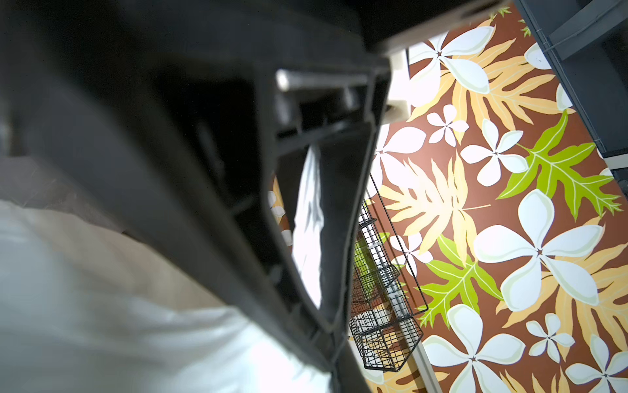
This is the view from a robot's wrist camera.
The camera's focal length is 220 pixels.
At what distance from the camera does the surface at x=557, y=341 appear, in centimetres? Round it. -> 49 cm or so.
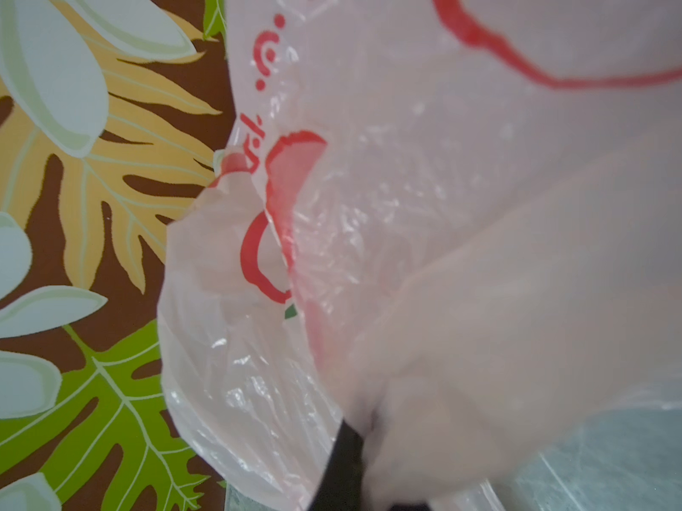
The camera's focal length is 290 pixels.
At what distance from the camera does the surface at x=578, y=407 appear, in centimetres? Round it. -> 14 cm or so.
